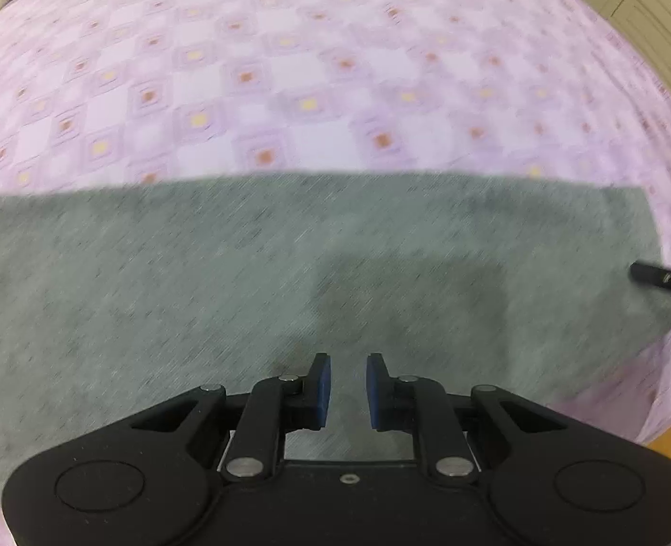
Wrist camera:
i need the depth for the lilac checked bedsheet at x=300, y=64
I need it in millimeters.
181 mm

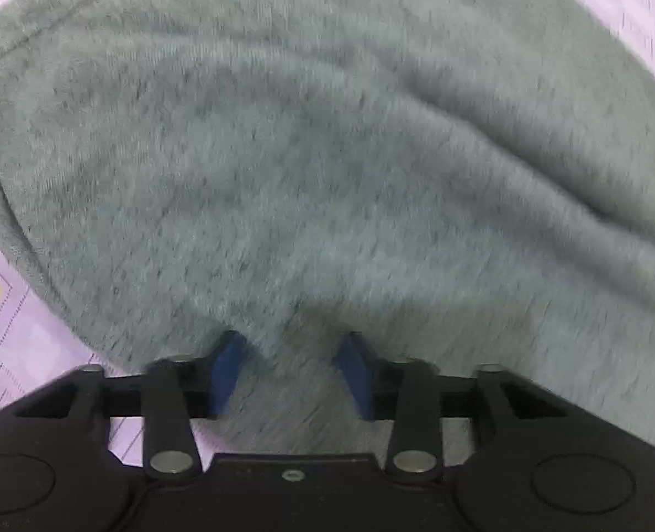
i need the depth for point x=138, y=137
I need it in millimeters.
137 mm

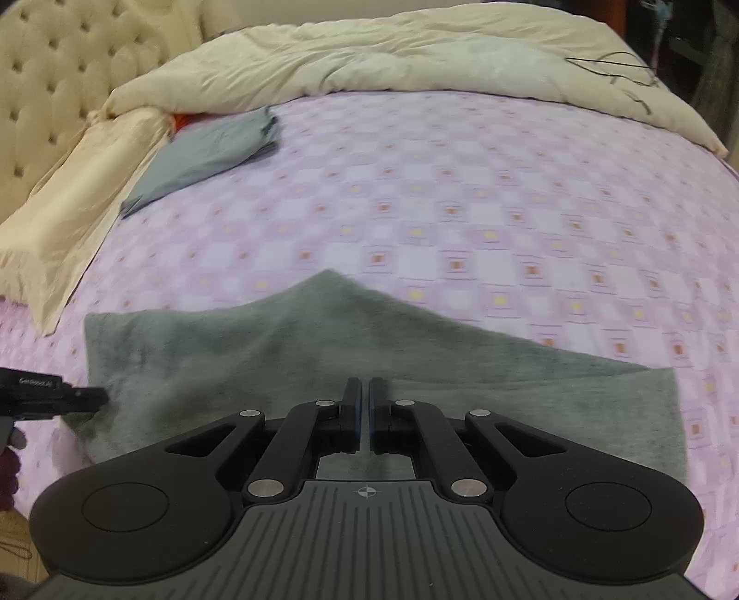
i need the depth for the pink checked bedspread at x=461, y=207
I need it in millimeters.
374 mm

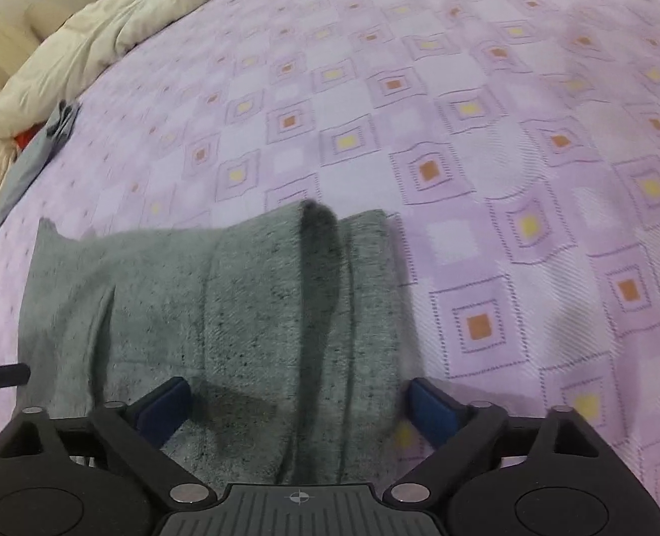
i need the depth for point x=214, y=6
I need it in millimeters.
524 mm

